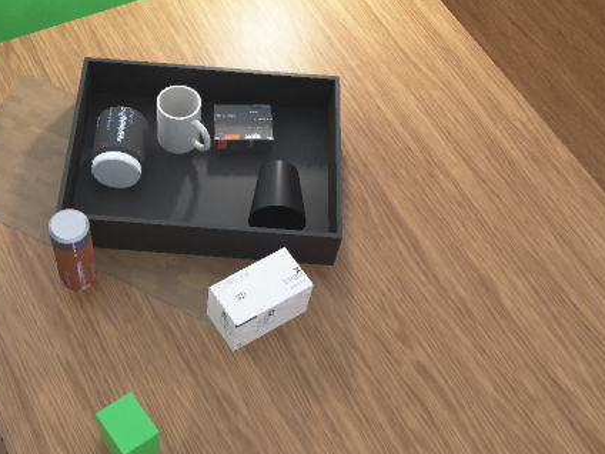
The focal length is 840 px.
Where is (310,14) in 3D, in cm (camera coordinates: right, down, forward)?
(1.2, -37.3, 152.2)

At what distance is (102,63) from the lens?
4.282 feet

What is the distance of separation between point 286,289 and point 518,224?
415mm

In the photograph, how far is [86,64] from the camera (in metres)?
1.29

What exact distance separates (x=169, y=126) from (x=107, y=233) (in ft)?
0.65

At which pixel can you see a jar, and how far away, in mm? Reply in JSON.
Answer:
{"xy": [119, 147], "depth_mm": 1208}

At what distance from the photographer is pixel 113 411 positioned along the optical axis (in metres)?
0.99

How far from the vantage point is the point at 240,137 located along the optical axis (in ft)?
4.30

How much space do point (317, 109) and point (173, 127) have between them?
25.9 cm

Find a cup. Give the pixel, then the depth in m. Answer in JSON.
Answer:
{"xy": [277, 193], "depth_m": 1.197}

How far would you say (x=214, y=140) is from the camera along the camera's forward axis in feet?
4.29

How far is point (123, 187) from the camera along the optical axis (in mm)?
1257

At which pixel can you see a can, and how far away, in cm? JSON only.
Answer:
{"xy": [73, 249], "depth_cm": 106.7}

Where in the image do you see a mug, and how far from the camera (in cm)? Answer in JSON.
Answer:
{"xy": [180, 129], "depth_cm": 126.6}

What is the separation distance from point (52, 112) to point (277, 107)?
1.197 feet

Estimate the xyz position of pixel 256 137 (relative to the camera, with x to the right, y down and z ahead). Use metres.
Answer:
(-0.073, -0.138, 1.314)

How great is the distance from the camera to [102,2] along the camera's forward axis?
164.1 centimetres

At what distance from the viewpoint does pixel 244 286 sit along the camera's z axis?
1113 millimetres
